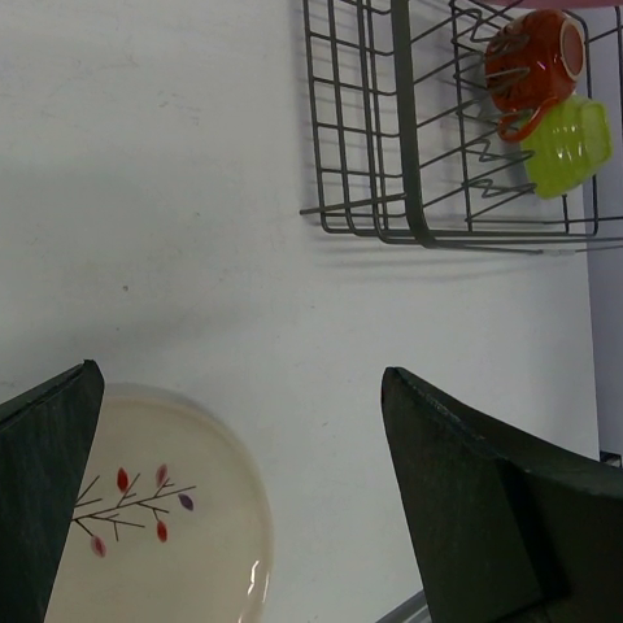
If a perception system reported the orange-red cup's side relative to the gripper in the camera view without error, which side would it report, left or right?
Right.
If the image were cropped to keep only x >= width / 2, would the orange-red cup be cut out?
No.
